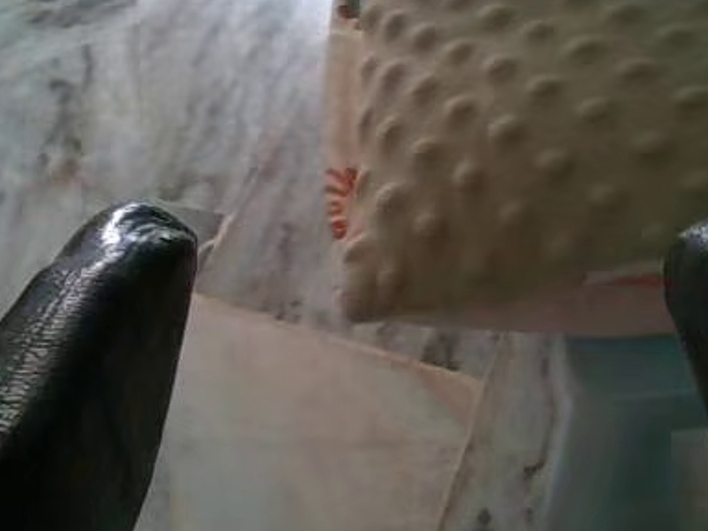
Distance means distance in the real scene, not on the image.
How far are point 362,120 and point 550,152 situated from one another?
0.226 feet

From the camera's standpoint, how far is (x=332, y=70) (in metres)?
0.295

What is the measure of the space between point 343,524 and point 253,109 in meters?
0.496

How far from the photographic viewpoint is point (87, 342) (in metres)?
0.070

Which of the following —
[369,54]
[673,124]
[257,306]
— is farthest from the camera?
[257,306]

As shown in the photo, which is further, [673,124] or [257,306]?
[257,306]

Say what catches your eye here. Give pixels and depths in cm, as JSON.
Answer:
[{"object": "marble floor", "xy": [24, 120], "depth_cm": 100.6}]

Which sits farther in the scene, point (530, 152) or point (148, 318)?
point (530, 152)

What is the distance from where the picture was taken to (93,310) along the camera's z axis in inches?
2.89

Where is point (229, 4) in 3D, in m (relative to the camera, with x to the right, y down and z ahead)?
(-0.170, -0.357, 1.013)

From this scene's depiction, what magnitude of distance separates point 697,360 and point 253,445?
628 millimetres

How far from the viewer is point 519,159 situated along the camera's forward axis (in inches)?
8.63

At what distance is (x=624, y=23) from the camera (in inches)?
9.12

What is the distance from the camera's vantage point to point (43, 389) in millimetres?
64

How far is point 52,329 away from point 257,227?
2.477 ft

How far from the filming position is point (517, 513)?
593 mm

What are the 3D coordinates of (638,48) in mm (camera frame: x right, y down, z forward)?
(88, -67, 225)

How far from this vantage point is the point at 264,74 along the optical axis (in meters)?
0.926
